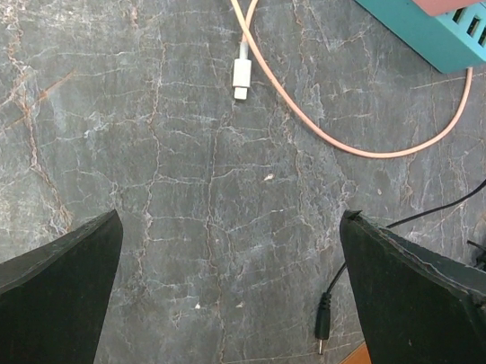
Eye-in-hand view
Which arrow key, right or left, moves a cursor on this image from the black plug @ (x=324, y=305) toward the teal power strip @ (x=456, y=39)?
Right
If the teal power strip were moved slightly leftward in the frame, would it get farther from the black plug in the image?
No
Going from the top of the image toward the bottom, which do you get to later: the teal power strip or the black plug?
The black plug
